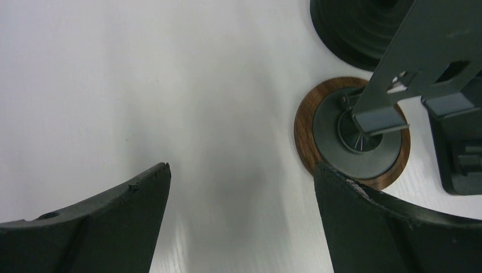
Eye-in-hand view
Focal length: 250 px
Prompt: Is the round-footed stand at [370, 158] leftward or rightward of the gripper?
Response: Right, as far as I can tell.

Prompt: How far to go forward till I'm level with the round-footed stand at [370, 158], in inches?
Response: Roughly 0.9 in ahead of the tips.

